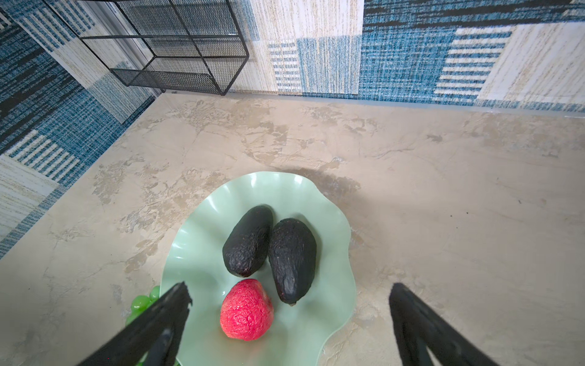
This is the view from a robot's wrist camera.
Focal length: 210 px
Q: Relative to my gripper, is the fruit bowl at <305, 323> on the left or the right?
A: right
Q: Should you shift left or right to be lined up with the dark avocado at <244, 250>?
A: left
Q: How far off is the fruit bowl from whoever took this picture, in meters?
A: ~0.217 meters
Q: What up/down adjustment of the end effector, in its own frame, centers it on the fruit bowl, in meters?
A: 0.136 meters down
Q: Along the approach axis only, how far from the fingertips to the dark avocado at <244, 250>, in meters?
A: ~0.132 meters
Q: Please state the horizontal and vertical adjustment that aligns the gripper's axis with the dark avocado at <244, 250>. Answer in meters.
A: 0.053 meters left; 0.102 meters down
